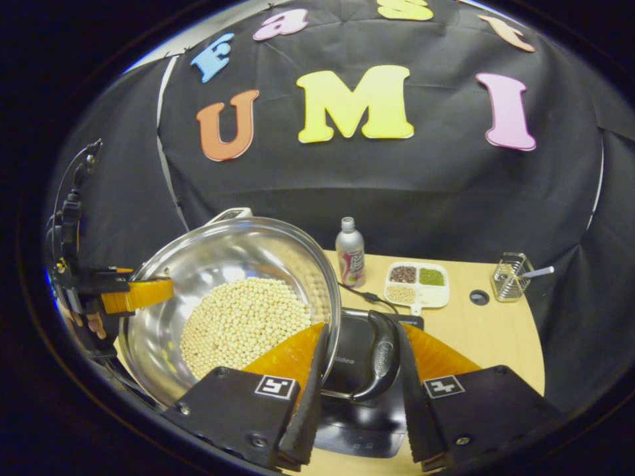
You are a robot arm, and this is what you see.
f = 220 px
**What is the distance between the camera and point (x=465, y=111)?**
~0.385 m

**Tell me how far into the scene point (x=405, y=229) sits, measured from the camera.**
~0.673 m

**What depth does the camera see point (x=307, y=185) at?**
~0.730 m

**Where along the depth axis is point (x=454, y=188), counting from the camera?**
~0.529 m

